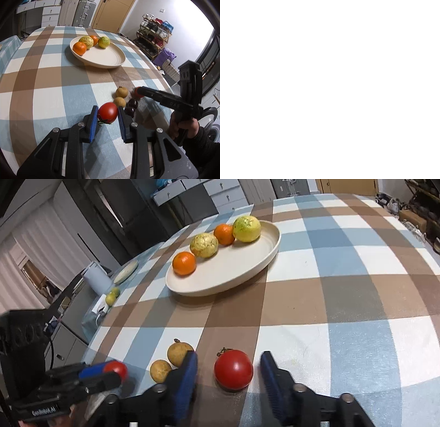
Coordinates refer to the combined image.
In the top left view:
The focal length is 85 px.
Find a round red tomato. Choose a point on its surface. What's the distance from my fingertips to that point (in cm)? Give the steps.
Where the fingertips would meet: at (107, 108), depth ≈ 13.1 cm
Round red tomato: at (107, 112), depth ≈ 11.0 cm
Forward = object depth − fingertip depth = 11.0 − 13.1 = -2.1 cm
Right of the fingertips ≈ 0.0 cm
Down from the fingertips ≈ 0.1 cm
Total distance = √(forward² + right² + down²) = √((-2.1)² + 0.0² + 0.1²) = 2.1 cm
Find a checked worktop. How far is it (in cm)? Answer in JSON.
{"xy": [47, 83], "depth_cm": 14.9}
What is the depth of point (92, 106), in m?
0.16
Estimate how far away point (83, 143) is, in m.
0.11
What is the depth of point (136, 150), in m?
0.05
